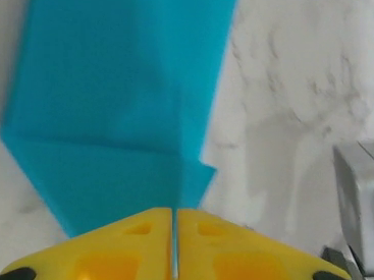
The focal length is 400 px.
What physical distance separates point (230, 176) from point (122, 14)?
0.108m

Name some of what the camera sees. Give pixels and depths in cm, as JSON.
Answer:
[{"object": "paper", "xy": [122, 46], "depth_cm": 14.5}]

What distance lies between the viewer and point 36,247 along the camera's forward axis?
0.137 m

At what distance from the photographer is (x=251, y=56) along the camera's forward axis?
0.210 meters

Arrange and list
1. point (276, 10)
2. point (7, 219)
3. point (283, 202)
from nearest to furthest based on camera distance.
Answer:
point (7, 219) < point (276, 10) < point (283, 202)

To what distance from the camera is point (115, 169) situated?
0.506 ft

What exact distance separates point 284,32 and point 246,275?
7.28 inches

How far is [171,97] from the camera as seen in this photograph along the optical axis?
6.68 inches

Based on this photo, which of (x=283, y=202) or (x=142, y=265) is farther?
(x=283, y=202)

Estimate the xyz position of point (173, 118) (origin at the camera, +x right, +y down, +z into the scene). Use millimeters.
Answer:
(-6, -9, 173)

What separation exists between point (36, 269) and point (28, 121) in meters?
0.071

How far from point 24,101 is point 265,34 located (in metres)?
0.140

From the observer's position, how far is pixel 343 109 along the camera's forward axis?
0.314 m

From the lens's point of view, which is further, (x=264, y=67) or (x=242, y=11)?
(x=264, y=67)

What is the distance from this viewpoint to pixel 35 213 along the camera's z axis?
0.134 meters

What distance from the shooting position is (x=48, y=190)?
0.443ft

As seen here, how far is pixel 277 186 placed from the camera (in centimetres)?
25.7

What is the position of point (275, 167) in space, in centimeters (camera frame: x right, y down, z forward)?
(5.4, 1.6, 25.0)
